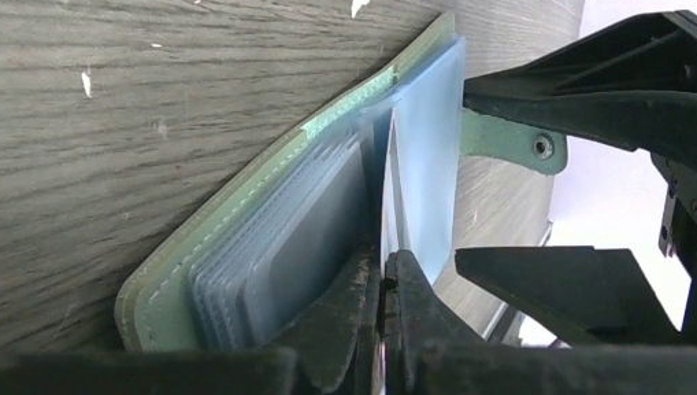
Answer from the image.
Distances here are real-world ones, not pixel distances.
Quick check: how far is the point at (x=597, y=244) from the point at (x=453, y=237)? 453 millimetres
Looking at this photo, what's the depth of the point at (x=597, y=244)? 662 millimetres
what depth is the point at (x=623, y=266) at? 239 millimetres
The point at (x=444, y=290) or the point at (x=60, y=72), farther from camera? the point at (x=444, y=290)
